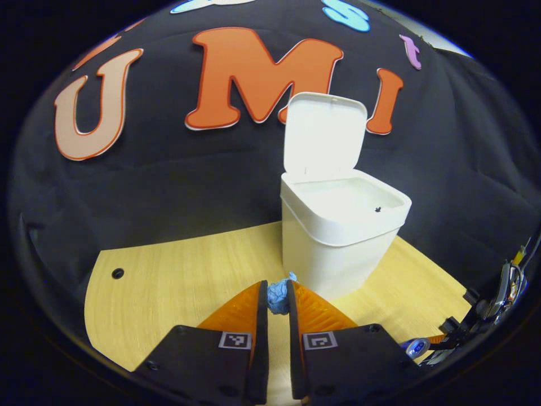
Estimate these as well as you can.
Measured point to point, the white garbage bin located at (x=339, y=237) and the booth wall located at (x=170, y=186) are 41 centimeters apart.
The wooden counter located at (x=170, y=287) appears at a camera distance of 38 centimeters.
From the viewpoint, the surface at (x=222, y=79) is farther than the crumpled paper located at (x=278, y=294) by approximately 17 centimeters.
